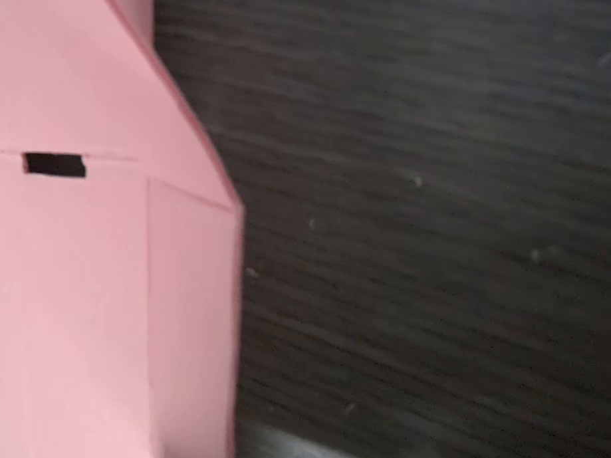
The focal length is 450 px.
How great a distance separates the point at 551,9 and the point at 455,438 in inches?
3.07

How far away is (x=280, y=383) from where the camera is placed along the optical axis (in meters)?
0.108

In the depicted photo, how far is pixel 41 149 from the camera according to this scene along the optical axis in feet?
0.297

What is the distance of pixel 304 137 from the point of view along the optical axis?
0.096 meters

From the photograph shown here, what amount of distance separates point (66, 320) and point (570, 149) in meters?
0.108

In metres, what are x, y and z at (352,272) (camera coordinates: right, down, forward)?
(0.009, 0.009, 0.101)

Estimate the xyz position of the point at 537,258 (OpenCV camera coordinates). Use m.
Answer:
(0.040, 0.005, 0.097)

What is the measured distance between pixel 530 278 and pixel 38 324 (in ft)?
0.359

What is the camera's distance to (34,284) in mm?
99

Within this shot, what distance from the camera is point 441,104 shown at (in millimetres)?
93

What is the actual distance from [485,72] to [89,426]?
11.6 centimetres

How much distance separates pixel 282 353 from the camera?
10.7 cm

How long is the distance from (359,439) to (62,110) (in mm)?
97

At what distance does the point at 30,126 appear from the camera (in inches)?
3.53

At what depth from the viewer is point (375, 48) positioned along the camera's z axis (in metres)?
0.092

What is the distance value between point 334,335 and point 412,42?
5.7 centimetres

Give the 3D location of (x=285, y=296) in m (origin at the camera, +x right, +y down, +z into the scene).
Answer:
(-0.006, 0.014, 0.104)

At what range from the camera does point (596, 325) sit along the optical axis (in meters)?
0.098
